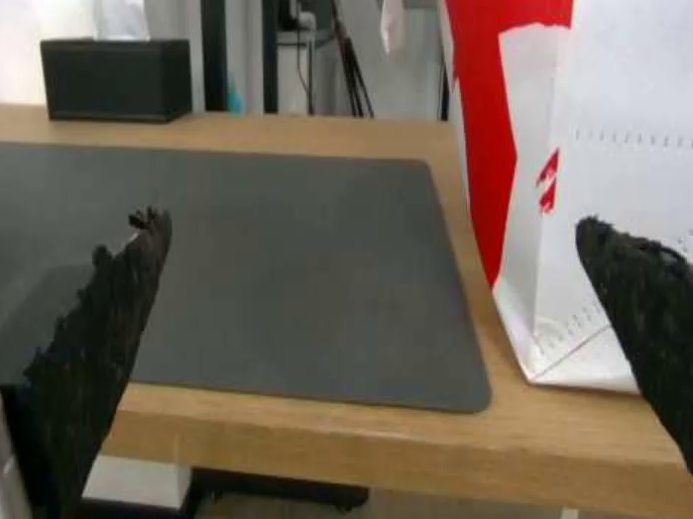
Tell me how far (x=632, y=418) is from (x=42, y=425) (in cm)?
25.4

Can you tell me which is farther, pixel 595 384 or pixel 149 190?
pixel 149 190

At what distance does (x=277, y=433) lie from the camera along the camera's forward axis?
0.789ft

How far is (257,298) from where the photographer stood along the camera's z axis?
1.105ft

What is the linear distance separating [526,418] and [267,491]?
44.18 inches

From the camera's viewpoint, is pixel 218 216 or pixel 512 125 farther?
pixel 218 216

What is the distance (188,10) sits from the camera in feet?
3.366

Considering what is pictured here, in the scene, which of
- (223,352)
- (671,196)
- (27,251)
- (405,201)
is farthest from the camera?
(405,201)

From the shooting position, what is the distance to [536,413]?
9.58 inches

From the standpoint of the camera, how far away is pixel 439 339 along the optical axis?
29.8cm

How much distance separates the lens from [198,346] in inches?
11.38

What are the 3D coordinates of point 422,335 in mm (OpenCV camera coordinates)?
(47, 35, 302)

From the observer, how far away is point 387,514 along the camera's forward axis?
4.070 ft

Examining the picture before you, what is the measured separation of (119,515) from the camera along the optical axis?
1.168 m

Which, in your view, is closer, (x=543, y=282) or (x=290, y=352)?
(x=543, y=282)

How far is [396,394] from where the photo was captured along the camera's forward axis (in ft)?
0.838

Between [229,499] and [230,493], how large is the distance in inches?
0.65

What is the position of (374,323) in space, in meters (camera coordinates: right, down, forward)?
(0.018, 0.031, 0.314)

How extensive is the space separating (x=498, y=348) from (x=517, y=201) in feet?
0.261

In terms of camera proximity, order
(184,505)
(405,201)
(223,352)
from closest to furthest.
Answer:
(223,352) → (405,201) → (184,505)

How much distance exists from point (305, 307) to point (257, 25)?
1.241 metres

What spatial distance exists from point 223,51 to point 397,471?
0.893 meters

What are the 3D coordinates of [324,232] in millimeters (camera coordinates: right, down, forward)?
(-19, -18, 435)
